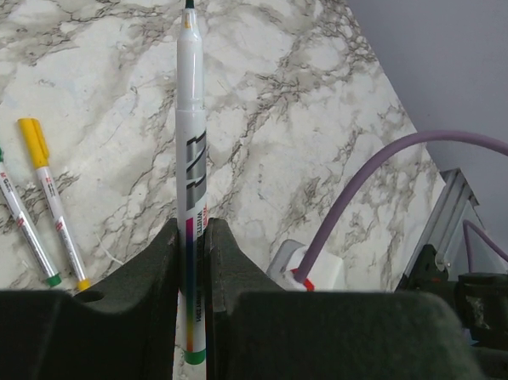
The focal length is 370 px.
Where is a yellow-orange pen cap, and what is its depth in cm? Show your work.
Pixel: (31, 128)
Edge pixels: (27, 118), (44, 166)
Apparent span = √((44 − 27)² + (166 − 118)²) = 51 px
True span ≈ 3.9 cm
Depth = focal length × true span ÷ apparent span = 370 × 3.9 ÷ 51 = 28.3 cm
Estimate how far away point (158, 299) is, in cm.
8.0
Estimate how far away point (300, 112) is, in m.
0.49
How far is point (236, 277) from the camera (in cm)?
8.7
